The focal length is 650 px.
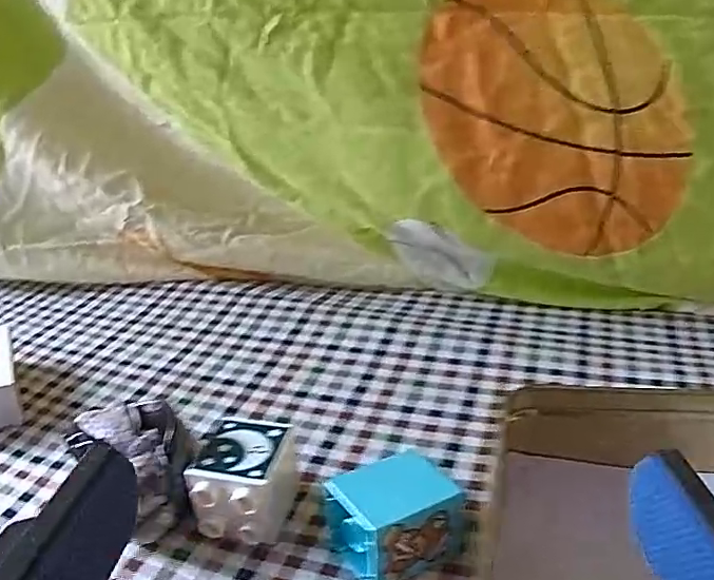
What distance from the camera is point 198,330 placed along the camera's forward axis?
1.317ft

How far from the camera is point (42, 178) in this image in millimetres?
432

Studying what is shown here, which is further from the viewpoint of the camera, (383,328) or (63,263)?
(63,263)

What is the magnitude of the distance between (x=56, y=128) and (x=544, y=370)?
0.362 meters

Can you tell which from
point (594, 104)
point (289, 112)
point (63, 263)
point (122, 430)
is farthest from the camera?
point (63, 263)

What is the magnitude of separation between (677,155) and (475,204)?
0.120 meters

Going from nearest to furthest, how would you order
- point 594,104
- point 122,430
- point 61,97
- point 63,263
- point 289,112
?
1. point 122,430
2. point 594,104
3. point 289,112
4. point 61,97
5. point 63,263

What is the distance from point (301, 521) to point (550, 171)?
22.5 centimetres

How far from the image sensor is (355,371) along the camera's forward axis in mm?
349

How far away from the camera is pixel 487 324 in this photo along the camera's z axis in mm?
393

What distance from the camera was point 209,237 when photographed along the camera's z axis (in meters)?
0.437

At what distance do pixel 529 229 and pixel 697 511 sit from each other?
0.286 metres

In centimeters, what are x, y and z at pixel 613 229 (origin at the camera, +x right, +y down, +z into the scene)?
(14.6, -3.4, 34.9)

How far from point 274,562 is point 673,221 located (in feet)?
0.913

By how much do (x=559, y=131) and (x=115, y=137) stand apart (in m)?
0.290

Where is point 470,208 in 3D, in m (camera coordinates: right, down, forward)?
(0.064, -0.046, 0.361)

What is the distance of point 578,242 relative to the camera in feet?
1.171

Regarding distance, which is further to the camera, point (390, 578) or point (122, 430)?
point (122, 430)

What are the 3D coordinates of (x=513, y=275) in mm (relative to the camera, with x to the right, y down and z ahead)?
(98, -9, 400)

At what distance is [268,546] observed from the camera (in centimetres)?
23.2

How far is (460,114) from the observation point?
342mm

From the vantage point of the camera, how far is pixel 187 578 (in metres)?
0.215
